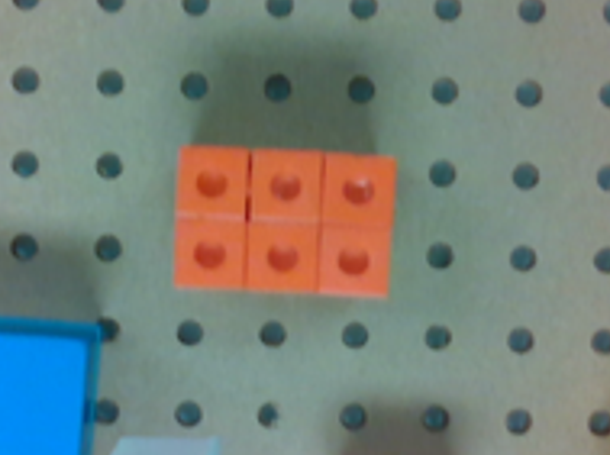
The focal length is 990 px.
**Question:** What's the camera depth reading for pixel (201, 333)? Reply in plain English.
**Answer:** Close to 30.4 centimetres.

**Question:** What's the camera depth reading for pixel (192, 17)? Reply in plain English.
**Answer:** Close to 29.7 centimetres.

**Question:** What's the camera depth reading for pixel (589, 369)? Reply in plain English.
**Answer:** Close to 31.0 centimetres.

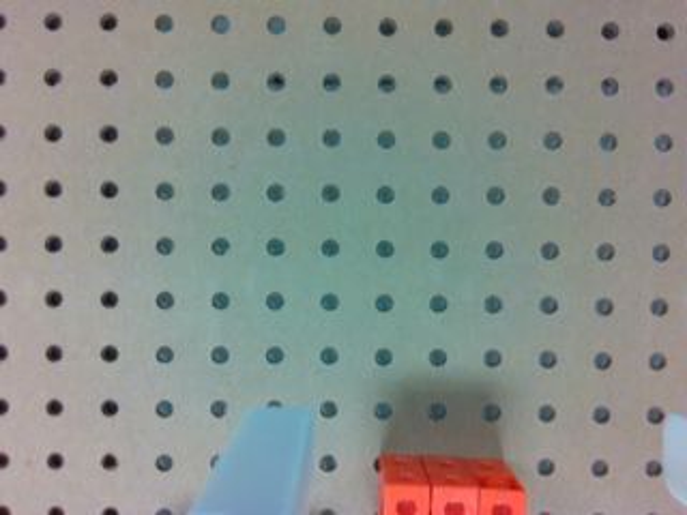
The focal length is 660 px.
**Question:** What's the camera depth reading for pixel (615, 350)? Reply in plain English.
**Answer:** Close to 30.8 centimetres.

**Question:** What's the camera depth reading for pixel (393, 95)? Reply in plain English.
**Answer:** Close to 30.4 centimetres.

**Question:** What's the camera depth reading for pixel (370, 35)? Reply in plain English.
**Answer:** Close to 30.2 centimetres.

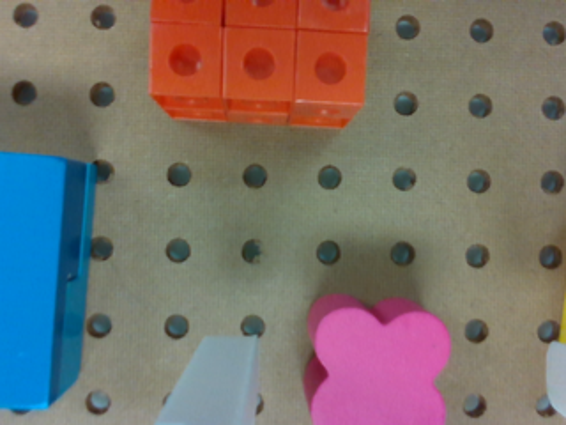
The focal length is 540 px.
**Question:** What's the camera depth reading for pixel (218, 243)? Reply in plain English.
**Answer:** Close to 18.2 centimetres.

**Question:** What's the camera depth reading for pixel (504, 362)? Reply in plain English.
**Answer:** Close to 18.7 centimetres.

**Question:** What's the camera depth reading for pixel (80, 27)? Reply in plain English.
**Answer:** Close to 18.1 centimetres.

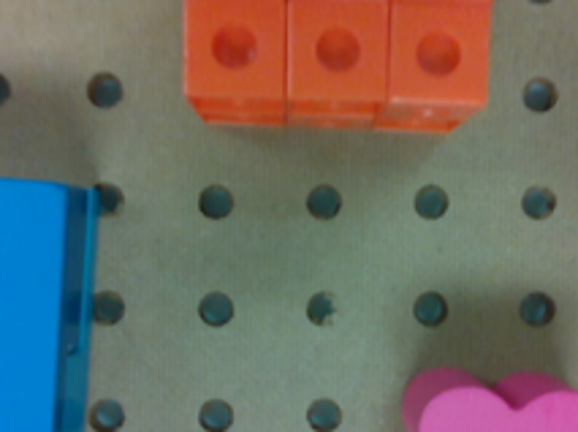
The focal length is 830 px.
**Question:** What's the camera depth reading for pixel (123, 384)? Reply in plain English.
**Answer:** Close to 19.5 centimetres.

**Question:** What's the camera depth reading for pixel (435, 131)? Reply in plain English.
**Answer:** Close to 19.4 centimetres.

**Question:** What's the camera depth reading for pixel (351, 395)? Reply in plain English.
**Answer:** Close to 19.5 centimetres.

